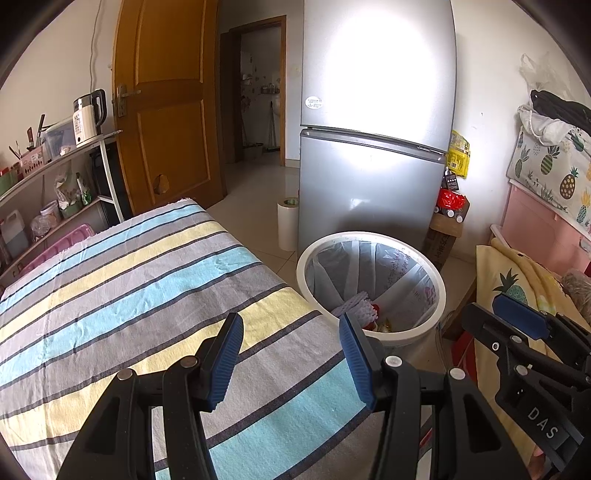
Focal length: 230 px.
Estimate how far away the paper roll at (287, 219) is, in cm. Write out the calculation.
Physical size: about 27.0 cm
Endpoints: (287, 198), (287, 251)
Size in pixels = 251 - 198 = 53 px
Depth = focal length * physical size / size in pixels = 230 * 27.0 / 53 = 117.2 cm
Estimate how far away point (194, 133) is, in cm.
122.9
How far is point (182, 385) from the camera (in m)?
0.06
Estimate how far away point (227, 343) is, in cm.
9.2
